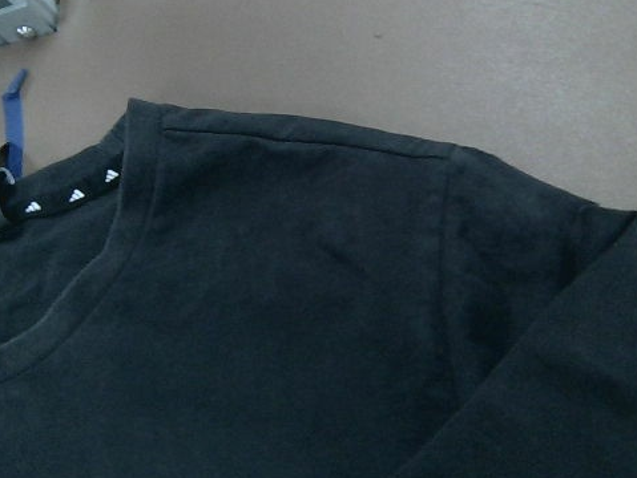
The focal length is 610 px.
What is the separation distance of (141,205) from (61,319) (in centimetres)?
5.9

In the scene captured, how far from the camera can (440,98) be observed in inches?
10.09

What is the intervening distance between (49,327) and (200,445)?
84 mm

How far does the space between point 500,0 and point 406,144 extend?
0.08m

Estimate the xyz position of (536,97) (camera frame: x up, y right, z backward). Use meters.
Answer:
(0.057, 0.087, -0.246)

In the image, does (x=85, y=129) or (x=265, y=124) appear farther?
(x=85, y=129)

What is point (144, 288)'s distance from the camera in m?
0.26

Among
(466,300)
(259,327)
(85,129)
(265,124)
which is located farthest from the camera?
(85,129)

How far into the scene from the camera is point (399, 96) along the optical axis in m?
0.26

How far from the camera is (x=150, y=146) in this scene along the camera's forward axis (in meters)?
0.27

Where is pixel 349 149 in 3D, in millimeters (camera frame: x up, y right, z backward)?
(37, 13, -253)

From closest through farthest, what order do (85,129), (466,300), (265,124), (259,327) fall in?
(466,300), (259,327), (265,124), (85,129)

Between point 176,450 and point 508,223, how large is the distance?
153 millimetres

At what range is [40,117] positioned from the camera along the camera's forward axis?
30.3 cm

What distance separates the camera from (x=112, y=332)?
256 mm

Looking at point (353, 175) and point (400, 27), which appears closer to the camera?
point (353, 175)

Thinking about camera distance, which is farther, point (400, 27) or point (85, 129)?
point (85, 129)

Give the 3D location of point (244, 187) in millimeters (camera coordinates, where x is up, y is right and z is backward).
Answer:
(22, -32, -261)

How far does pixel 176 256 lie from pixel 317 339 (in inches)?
2.82

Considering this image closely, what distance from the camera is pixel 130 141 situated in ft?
0.88

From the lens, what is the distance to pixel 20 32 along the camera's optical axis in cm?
30.5

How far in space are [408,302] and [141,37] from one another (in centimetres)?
18.7

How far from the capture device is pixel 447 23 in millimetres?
266
